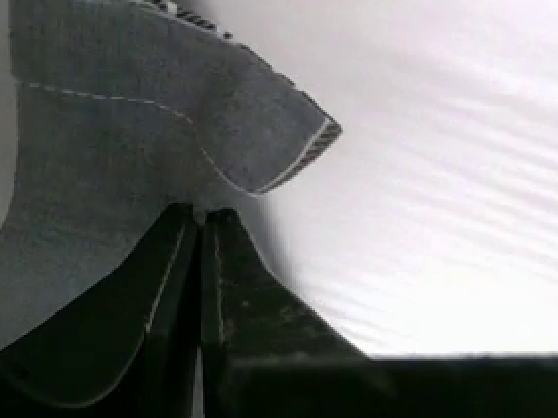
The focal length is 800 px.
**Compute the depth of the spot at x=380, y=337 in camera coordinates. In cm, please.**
About 18.0cm from the camera.

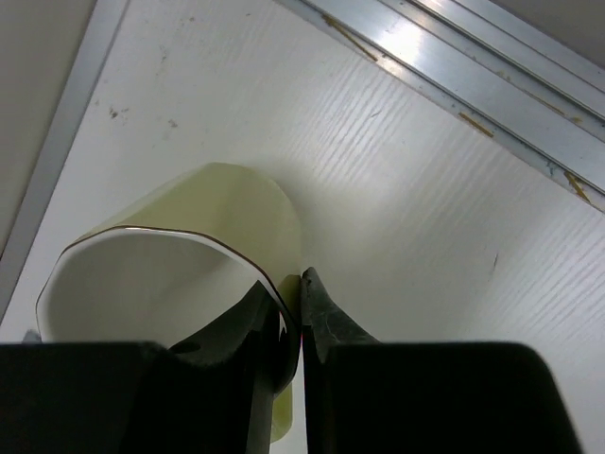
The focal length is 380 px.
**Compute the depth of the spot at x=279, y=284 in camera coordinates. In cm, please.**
About 11.8cm from the camera.

